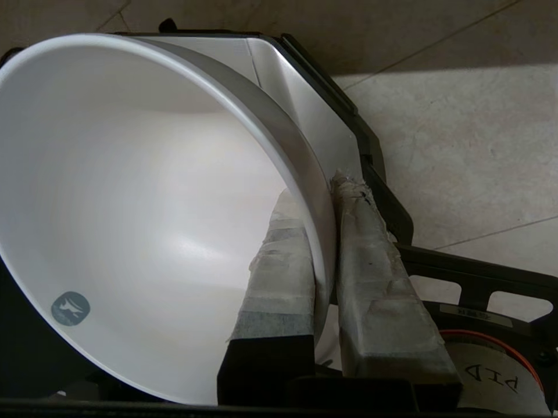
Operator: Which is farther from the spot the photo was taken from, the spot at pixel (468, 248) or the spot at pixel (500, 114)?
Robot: the spot at pixel (468, 248)
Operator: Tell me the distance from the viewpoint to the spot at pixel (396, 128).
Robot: 625 millimeters
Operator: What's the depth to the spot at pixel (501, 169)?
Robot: 587 millimeters
